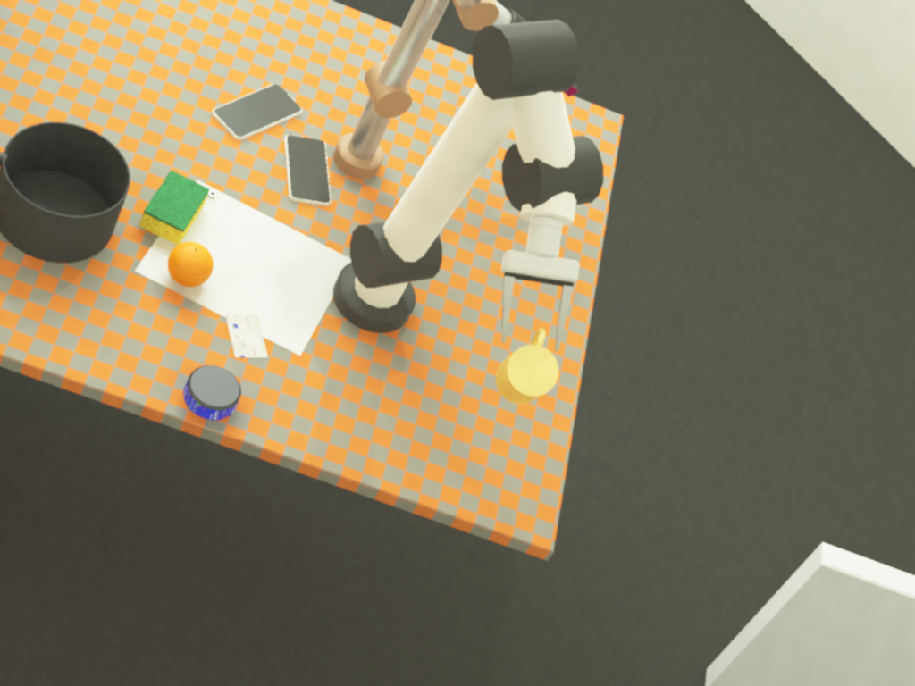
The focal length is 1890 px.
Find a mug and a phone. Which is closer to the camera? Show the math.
Mug: pixel (527, 372), depth ~ 271.6 cm
Phone: pixel (307, 171), depth ~ 328.9 cm
Depths: 271.6 < 328.9
Closer: mug
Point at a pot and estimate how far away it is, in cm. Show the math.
Pixel: (61, 187)
Edge pixels: (65, 122), (65, 262)
Apparent span = 262 - 122 = 140 px
True span ~ 23.0 cm
Distance from the camera = focal length * true span / apparent span = 1890 * 23.0 / 140 = 310.5 cm
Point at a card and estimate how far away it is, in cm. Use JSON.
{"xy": [246, 336], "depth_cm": 302.3}
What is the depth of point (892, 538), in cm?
446.3
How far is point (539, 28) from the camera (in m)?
2.643
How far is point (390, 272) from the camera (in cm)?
301.2
